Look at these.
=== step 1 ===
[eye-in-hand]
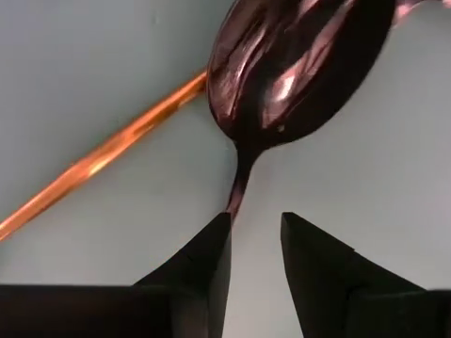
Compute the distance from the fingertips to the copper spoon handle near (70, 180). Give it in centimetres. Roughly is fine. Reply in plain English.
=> 7 cm, roughly.
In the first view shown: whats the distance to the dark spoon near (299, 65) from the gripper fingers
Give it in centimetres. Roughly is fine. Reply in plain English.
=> About 6 cm from the dark spoon near (299, 65).
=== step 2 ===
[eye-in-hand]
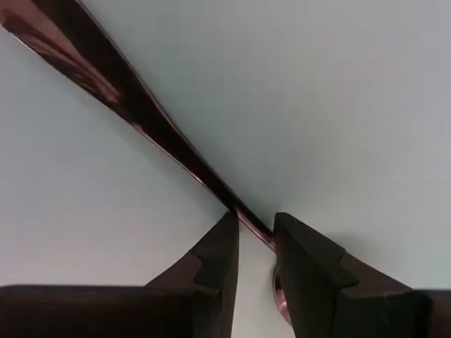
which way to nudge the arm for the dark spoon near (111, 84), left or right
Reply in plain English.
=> My answer: left.
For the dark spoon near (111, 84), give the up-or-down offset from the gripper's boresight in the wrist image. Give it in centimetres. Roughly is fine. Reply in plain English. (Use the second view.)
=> Approximately 5 cm up.
